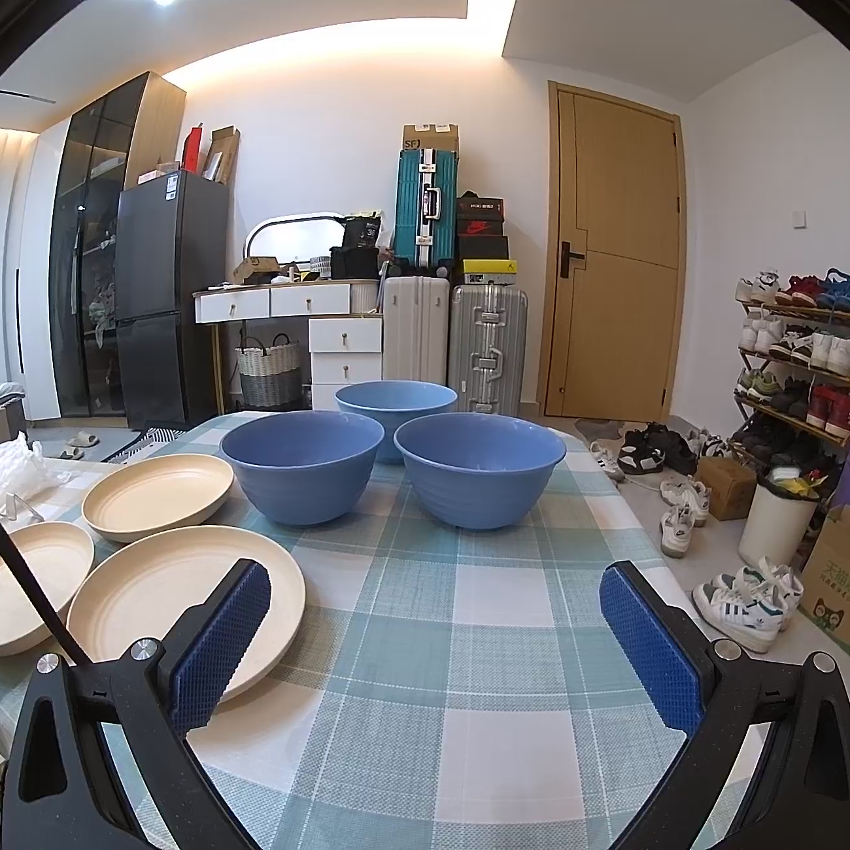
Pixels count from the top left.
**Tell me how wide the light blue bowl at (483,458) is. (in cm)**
Something like 13.7 cm.

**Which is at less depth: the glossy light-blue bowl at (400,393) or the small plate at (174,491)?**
It looks like the small plate is nearer.

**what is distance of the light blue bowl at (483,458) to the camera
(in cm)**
Approximately 49.9 cm.

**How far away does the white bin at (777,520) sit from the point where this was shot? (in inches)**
Somewhere near 37.0 in.

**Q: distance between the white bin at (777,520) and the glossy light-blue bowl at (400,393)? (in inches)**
roughly 49.3 in

